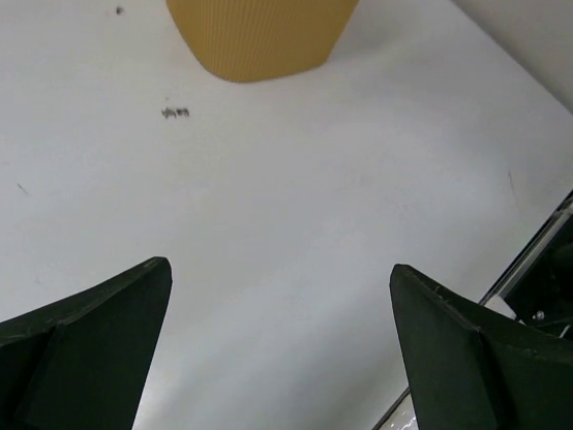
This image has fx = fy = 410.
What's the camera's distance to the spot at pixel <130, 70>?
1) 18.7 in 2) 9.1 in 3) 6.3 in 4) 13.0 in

1

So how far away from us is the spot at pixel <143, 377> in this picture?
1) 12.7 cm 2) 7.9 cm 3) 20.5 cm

1

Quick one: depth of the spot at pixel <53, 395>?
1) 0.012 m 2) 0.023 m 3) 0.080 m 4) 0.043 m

3

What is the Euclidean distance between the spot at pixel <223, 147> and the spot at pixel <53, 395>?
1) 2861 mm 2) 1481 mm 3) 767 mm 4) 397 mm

4

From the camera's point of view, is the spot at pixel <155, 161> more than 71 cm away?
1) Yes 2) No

2

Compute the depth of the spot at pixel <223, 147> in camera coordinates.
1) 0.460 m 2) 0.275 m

1

